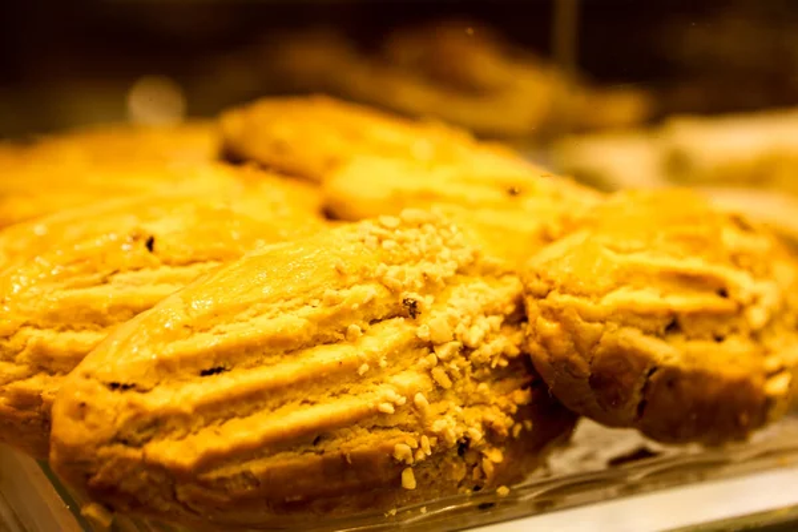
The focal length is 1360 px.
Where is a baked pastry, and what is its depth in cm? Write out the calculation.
Position in the image: (314, 383)
Edges: (55, 435), (522, 339)
Size in the image = √((522 - 55)² + (435 - 339)²) = 477 px
Real size ≈ 8.5 cm
Distance from the camera = focal length · real size / size in the image = 1360 · 8.5 / 477 = 24.2 cm
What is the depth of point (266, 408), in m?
0.24
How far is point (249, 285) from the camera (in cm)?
24.5
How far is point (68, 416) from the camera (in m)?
0.23
